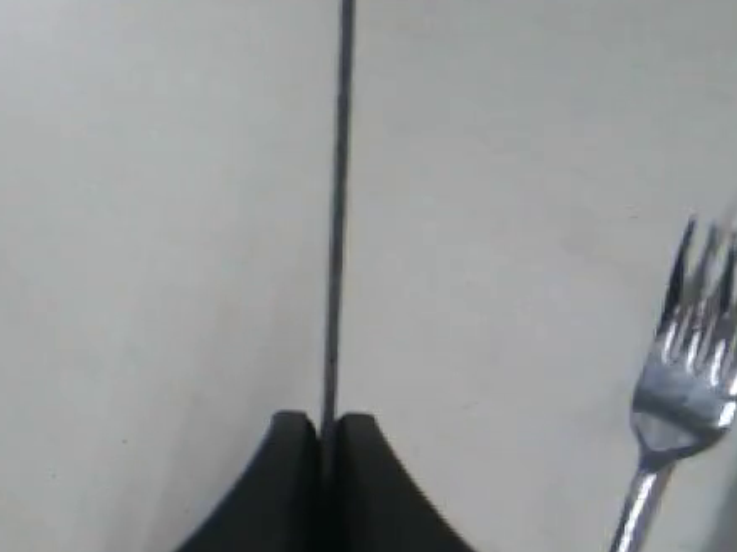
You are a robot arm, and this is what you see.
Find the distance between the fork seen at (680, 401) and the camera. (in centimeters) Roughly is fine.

24

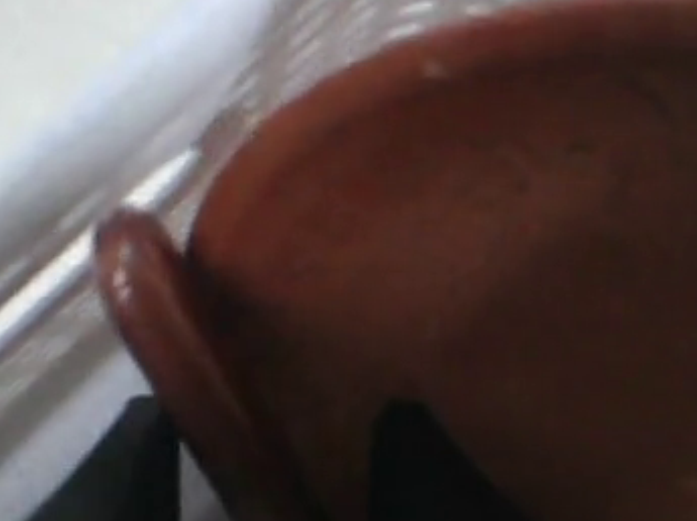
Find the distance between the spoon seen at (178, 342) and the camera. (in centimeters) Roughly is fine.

9

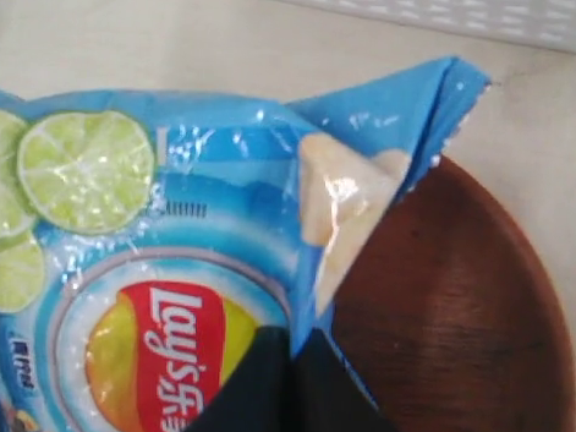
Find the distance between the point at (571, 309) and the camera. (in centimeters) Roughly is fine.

16

